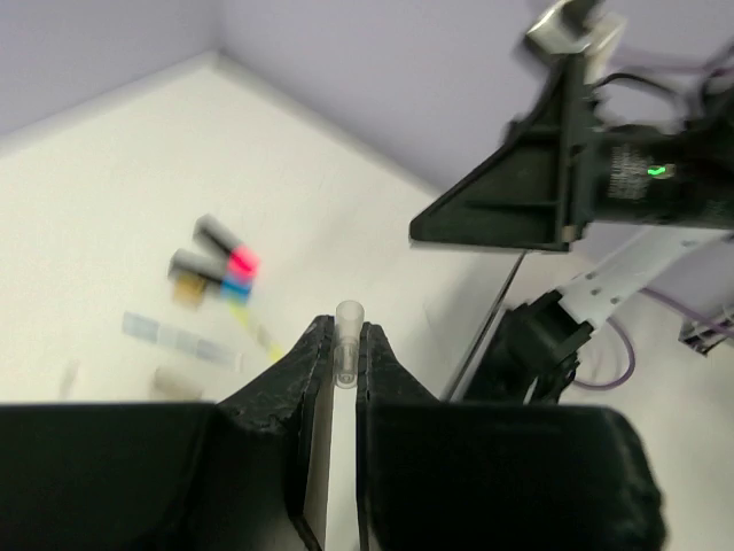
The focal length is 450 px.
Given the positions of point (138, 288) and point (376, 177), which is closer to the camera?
point (138, 288)

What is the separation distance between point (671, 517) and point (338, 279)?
498mm

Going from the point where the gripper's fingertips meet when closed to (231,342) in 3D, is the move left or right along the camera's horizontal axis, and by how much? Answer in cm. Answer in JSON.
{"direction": "left", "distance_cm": 15.4}

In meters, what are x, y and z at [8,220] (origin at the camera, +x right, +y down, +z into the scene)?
(-0.447, -0.073, 0.555)

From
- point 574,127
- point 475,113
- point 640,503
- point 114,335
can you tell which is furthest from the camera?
point 475,113

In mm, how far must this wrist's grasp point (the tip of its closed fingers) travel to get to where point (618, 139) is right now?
203

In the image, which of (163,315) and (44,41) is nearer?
(163,315)

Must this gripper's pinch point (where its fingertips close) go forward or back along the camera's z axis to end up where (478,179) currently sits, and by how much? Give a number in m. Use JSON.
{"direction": "forward", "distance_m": 0.092}

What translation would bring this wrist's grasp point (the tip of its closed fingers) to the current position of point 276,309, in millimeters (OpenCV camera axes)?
(-108, 21, 421)

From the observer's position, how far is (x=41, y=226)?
561 mm

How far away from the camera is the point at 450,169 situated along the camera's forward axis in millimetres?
795

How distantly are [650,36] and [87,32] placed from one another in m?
0.759

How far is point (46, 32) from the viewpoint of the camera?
0.604m

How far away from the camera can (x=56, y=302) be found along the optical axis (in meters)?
0.510

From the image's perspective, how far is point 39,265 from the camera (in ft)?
1.740

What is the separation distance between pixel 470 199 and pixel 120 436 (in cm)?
23.0

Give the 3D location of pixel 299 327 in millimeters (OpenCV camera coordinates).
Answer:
(-84, 60, 562)

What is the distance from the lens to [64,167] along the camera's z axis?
2.042 ft

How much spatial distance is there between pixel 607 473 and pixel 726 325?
0.834m

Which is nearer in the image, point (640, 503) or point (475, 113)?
point (640, 503)

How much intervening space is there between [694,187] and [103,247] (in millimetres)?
604

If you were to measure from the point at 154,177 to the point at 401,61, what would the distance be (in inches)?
16.56

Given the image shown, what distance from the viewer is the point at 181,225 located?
24.02 inches

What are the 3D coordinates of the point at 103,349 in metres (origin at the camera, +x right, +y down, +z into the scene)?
(-0.290, 0.077, 0.492)

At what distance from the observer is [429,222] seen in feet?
0.808

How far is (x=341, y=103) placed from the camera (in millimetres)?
830

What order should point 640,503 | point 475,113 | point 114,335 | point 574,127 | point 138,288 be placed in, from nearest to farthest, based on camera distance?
point 640,503
point 574,127
point 114,335
point 138,288
point 475,113
